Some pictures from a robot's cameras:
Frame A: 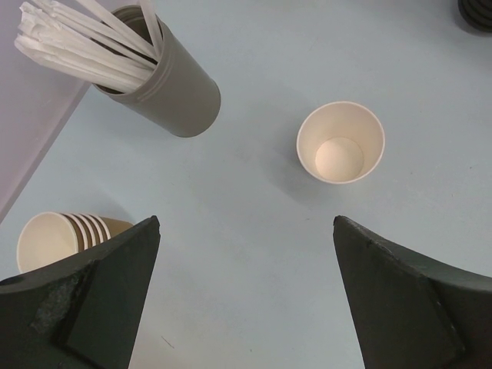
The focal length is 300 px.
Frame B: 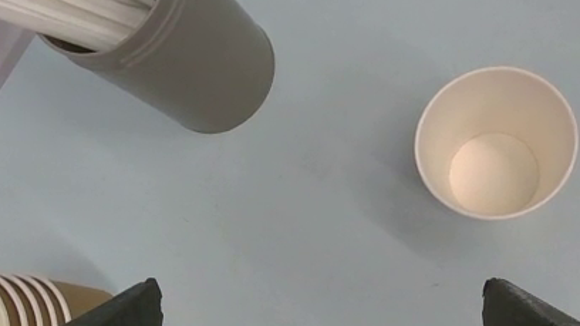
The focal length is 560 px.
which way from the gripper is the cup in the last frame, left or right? right
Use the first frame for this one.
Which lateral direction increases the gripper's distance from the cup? left
